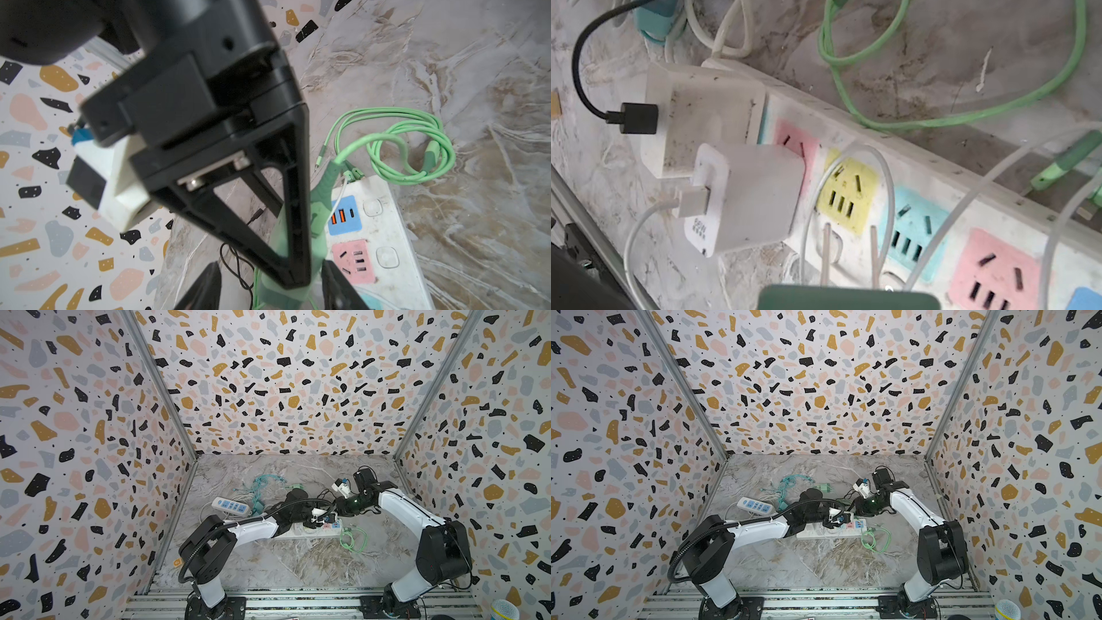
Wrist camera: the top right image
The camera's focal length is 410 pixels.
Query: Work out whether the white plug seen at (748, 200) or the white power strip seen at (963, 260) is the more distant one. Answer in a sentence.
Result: Between the white plug seen at (748, 200) and the white power strip seen at (963, 260), the one lying at greater depth is the white plug.
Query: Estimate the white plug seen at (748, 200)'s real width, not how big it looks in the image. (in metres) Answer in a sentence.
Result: To fit around the white plug seen at (748, 200), the fingers should spread 0.064 metres.
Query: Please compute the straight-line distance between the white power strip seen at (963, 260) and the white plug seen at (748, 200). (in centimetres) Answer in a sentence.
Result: Taking depth into account, the white power strip seen at (963, 260) and the white plug seen at (748, 200) are 10.5 centimetres apart.
